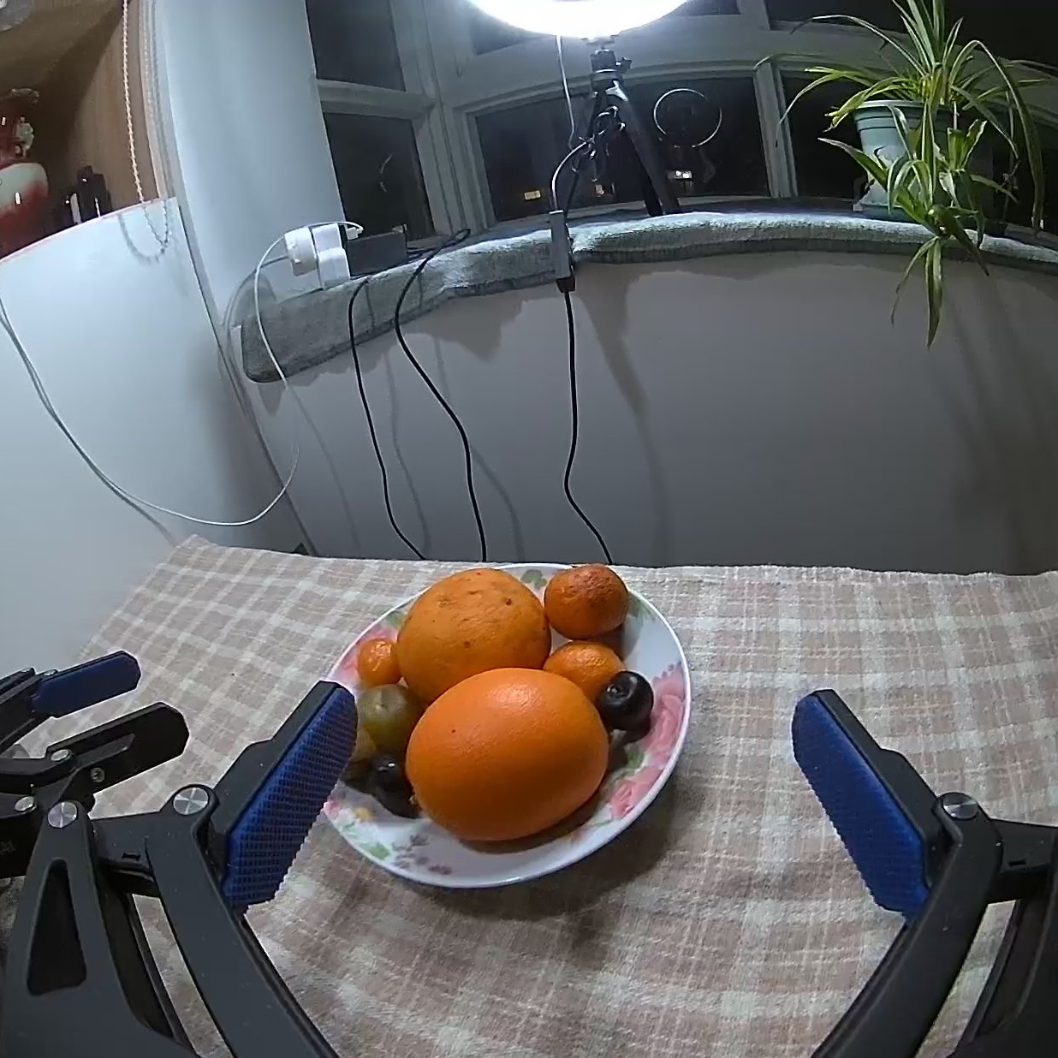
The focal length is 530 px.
- If this photo were mirrored left-to-right, would the green fruit at column 388, row 712 then appear to the left of the dark glossy berry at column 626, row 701?
[A] yes
[B] no
- B
- If the robot visits the dark glossy berry first and then the green fruit at column 388, row 712, which way does it travel between them, left or right?
[A] left
[B] right
- A
